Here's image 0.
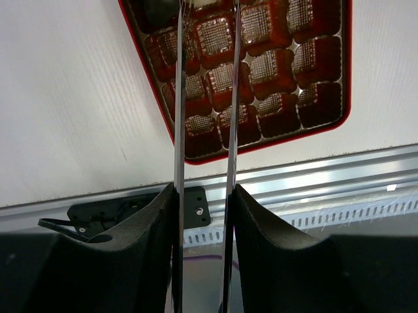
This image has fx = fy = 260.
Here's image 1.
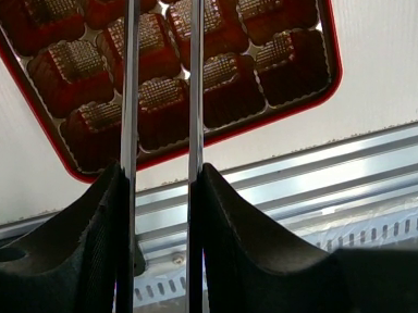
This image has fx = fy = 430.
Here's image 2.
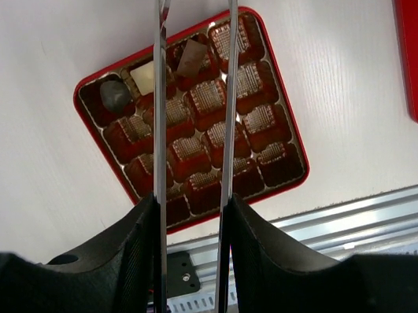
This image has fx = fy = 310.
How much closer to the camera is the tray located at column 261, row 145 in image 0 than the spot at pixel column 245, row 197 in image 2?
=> 6.1 centimeters
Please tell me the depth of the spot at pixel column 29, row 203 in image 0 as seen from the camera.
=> 36.3 centimeters
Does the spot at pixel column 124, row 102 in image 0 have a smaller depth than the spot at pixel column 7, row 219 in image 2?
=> yes
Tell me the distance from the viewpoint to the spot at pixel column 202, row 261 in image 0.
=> 42.7 centimeters
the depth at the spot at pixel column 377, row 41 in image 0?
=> 27.7 centimeters
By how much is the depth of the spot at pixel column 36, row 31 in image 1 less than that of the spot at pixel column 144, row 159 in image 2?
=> 11.3 centimeters
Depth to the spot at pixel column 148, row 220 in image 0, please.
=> 9.1 centimeters
